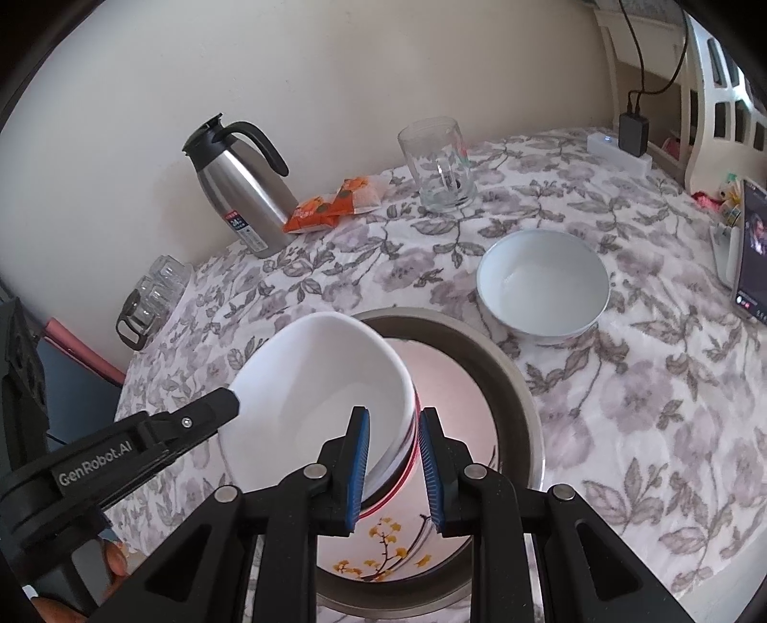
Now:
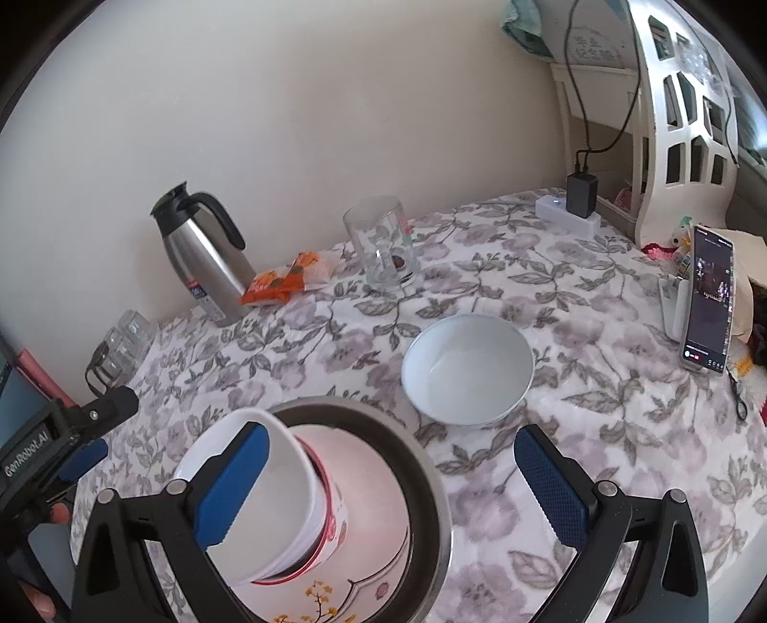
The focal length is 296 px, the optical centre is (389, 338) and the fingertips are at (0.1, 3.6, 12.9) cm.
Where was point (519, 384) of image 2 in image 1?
[596, 300]
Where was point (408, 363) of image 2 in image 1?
[482, 275]
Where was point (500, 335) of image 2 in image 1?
[572, 252]
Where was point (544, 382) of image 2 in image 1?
[612, 305]
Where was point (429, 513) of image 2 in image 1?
[516, 431]
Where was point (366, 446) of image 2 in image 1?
[448, 359]
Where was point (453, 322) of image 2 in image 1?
[523, 236]
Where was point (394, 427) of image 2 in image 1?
[477, 337]
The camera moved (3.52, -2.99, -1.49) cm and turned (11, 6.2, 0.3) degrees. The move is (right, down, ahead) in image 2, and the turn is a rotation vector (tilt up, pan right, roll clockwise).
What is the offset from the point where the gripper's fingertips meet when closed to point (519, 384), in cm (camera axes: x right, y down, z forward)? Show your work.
Match in image 1: (596, 300)
Lens distortion: too large to triangulate
Estimated depth ~ 22.8 cm
Right of the camera ~ 11.0 cm
Down from the camera ~ 3.9 cm
Offset = (right, down, depth) - fingertips = (11.0, 3.9, 22.8) - (0.1, 3.6, 12.9) = (10.9, 0.3, 9.9) cm
Between the fingers? no
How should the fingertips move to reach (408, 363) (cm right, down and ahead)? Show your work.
Match in image 1: (482, 275)
Lens distortion: too large to triangulate
Estimated depth ~ 26.4 cm
Right of the camera = (x - centre x) * depth / focal length = (408 - 389) * 26.4 / 296 = 1.7 cm
Down from the camera = (y - centre y) * depth / focal length = (363 - 338) * 26.4 / 296 = 2.2 cm
Offset = (right, down, depth) - fingertips = (1.7, 2.2, 26.4) - (0.1, 3.6, 12.9) = (1.6, -1.4, 13.5) cm
Between the fingers? no
